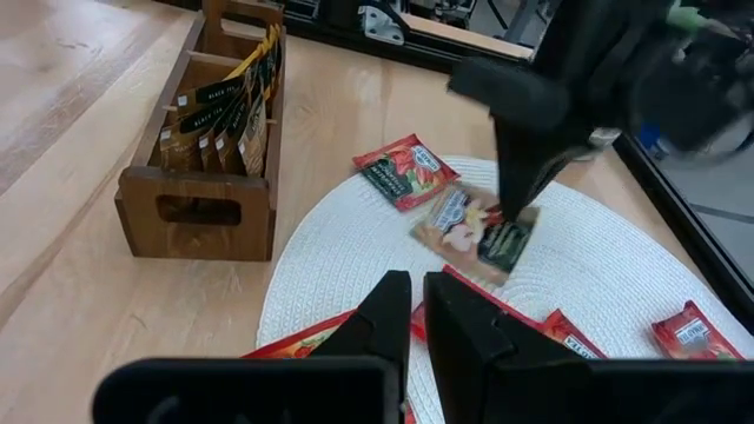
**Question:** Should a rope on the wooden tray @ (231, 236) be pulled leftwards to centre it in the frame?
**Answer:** no

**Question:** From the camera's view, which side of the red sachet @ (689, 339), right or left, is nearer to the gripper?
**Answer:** left

